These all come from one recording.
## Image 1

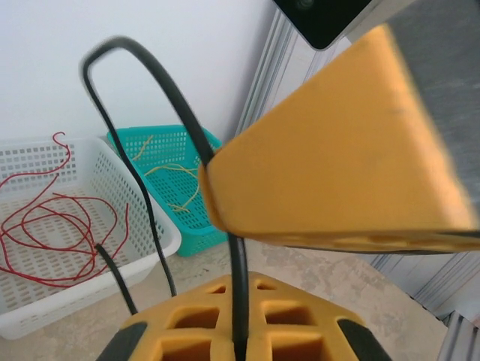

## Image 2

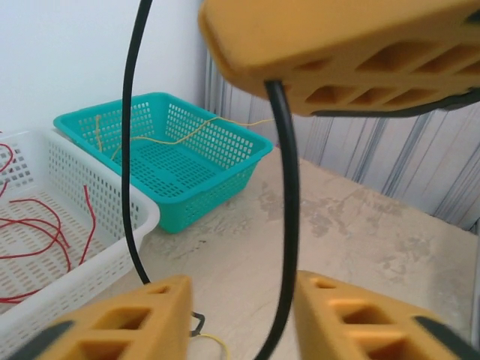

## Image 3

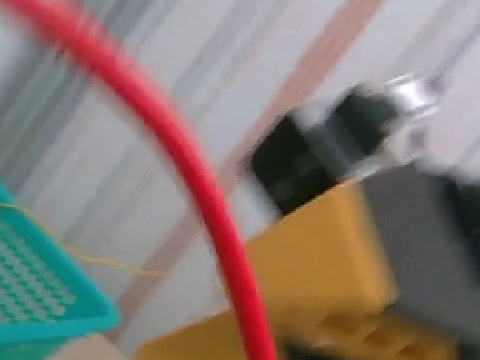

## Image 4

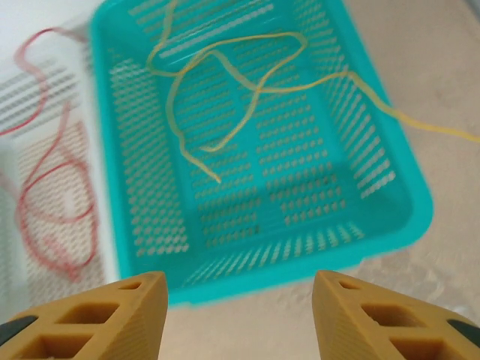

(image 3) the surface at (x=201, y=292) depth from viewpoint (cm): 82.1
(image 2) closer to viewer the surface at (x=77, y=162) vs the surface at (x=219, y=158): surface at (x=77, y=162)
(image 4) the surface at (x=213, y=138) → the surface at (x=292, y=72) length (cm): 13.0
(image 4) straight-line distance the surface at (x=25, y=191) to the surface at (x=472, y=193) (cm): 57.6
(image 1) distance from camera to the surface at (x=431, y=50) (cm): 4.1
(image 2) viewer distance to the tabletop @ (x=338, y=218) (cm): 55.4
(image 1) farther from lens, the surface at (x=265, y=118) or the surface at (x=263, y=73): surface at (x=263, y=73)
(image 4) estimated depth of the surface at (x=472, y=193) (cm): 29.2
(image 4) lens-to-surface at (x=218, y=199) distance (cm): 36.2
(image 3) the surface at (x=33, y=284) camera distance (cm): 60.8
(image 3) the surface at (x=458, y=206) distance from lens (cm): 21.0
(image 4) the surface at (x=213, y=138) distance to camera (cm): 38.2
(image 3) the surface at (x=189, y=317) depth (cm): 82.2
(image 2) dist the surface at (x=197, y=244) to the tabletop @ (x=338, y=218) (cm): 27.1
